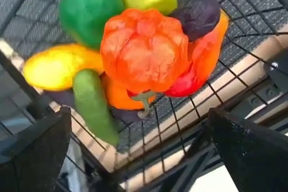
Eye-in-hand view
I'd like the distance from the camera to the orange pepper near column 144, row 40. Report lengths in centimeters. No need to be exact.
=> I'd say 16 cm.
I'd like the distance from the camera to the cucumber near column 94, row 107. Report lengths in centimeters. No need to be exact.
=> I'd say 23 cm.
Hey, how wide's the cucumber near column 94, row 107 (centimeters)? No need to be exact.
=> About 3 cm.
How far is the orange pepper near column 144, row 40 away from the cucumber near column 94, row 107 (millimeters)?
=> roughly 104 mm
